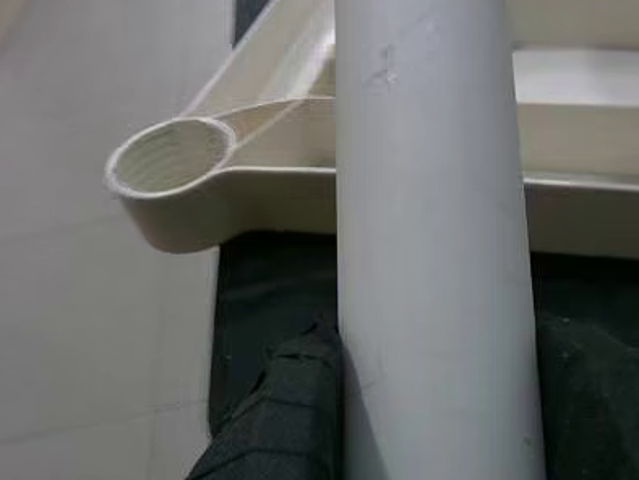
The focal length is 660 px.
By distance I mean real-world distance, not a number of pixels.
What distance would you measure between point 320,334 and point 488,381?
0.081ft

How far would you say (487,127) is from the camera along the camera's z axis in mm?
97

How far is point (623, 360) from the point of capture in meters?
0.073

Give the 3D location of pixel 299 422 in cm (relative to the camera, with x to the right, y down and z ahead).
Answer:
(-0.2, 1.9, 6.9)

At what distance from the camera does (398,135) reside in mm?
96

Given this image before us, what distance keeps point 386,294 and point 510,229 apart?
2.1 centimetres

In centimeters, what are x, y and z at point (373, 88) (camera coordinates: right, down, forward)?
(0.8, -2.3, 10.0)

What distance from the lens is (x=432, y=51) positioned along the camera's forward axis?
3.92 inches

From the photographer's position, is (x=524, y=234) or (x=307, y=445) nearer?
(x=307, y=445)

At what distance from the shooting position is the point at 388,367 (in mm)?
84

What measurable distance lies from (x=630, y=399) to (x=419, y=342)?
1.06 inches

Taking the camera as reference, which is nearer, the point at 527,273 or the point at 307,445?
the point at 307,445

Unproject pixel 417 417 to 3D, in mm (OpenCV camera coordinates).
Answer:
(12, 22, 80)

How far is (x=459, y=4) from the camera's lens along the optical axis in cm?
10.2

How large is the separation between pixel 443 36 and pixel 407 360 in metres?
0.050

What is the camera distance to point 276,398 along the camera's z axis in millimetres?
74

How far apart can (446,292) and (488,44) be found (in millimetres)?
42

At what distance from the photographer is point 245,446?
0.219 feet

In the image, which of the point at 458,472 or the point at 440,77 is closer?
the point at 458,472

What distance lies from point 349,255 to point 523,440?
35 mm

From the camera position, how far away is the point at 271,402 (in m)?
0.073
